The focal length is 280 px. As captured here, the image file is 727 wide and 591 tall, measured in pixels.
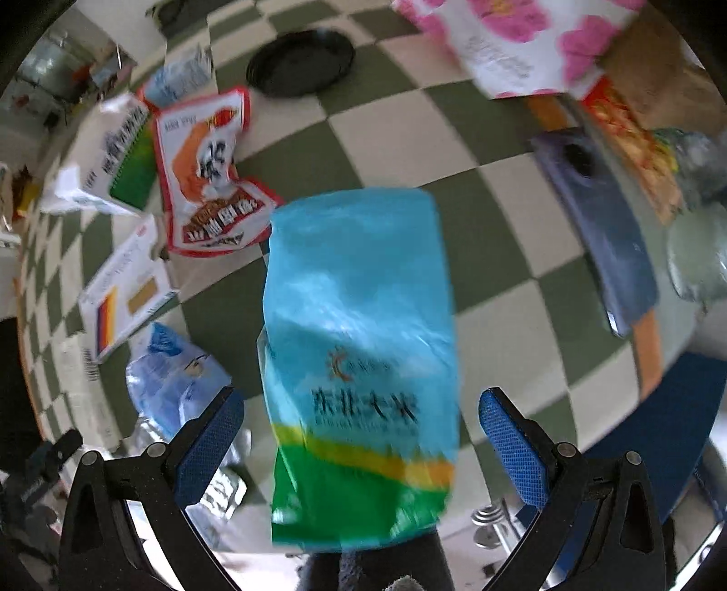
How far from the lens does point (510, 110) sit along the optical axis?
0.141 metres

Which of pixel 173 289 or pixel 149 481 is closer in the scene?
pixel 149 481

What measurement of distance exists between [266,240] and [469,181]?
12.3cm

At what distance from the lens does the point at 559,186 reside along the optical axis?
0.447ft

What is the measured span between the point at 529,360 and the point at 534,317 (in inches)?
0.96

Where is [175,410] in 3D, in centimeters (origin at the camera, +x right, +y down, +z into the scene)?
(-11.2, 6.1, 13.3)

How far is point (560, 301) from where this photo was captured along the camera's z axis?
0.135 meters

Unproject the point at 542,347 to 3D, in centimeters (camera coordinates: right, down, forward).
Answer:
(10.2, 2.2, 13.4)

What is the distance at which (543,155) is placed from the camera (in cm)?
13.8

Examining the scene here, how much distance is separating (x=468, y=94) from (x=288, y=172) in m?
0.137

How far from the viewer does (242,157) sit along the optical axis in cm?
15.6

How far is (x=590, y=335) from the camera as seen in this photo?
0.131m

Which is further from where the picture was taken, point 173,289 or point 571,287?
point 173,289

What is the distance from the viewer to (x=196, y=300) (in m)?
0.157

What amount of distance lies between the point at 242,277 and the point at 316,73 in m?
0.151

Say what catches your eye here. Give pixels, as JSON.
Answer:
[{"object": "teal bag", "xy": [359, 364]}]

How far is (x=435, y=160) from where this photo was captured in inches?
5.68
